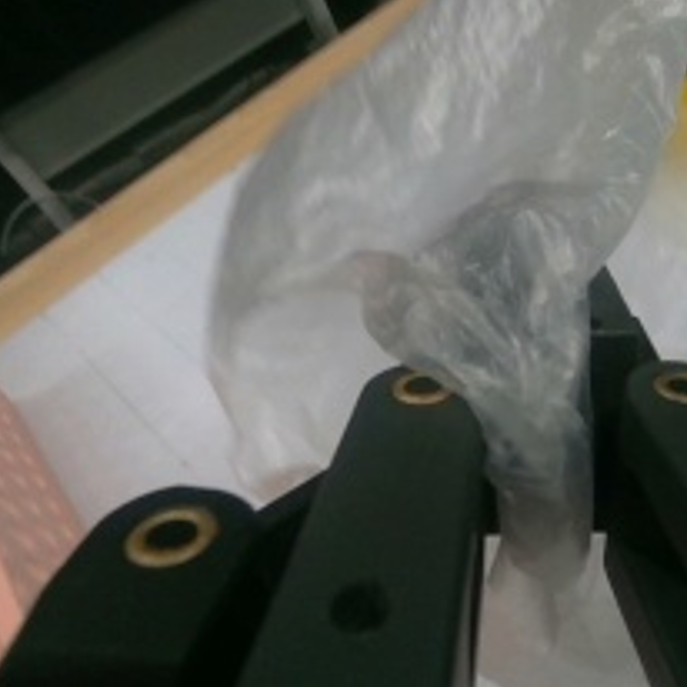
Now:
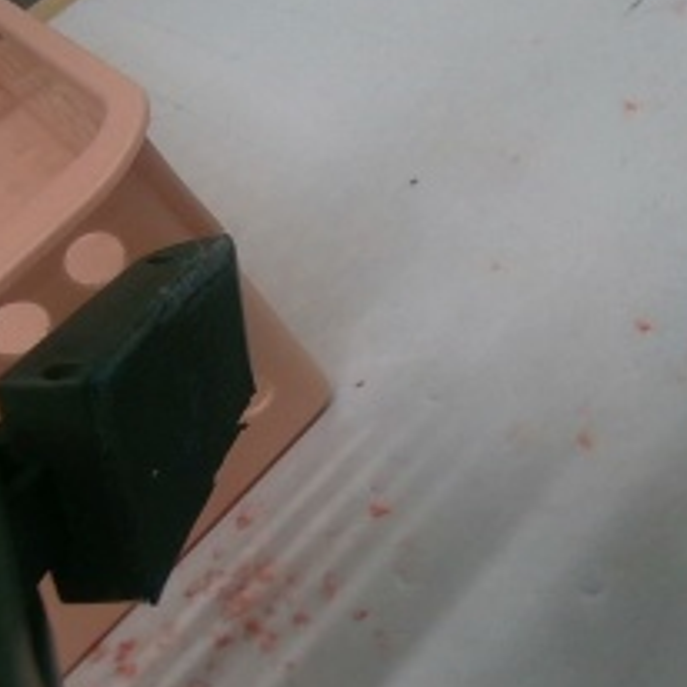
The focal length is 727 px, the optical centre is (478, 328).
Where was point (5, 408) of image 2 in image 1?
on the gripper
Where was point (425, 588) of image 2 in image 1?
out of view
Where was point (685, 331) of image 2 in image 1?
out of view
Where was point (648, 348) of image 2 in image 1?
out of view
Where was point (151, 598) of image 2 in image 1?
on the gripper
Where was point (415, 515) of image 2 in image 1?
out of view
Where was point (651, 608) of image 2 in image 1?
out of view
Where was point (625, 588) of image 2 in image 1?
out of view
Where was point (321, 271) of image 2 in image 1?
out of view
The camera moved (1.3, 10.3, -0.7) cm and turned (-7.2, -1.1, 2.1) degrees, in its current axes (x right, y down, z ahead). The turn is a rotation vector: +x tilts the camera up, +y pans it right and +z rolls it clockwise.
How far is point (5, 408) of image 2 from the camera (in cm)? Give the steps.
Same point in image 1: it moves with the camera, so can't triangulate
Depth by eye ≈ 6.8 cm
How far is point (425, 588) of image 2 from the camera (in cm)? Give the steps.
Same point in image 1: out of view, so can't triangulate
Depth by eye ≈ 13.9 cm
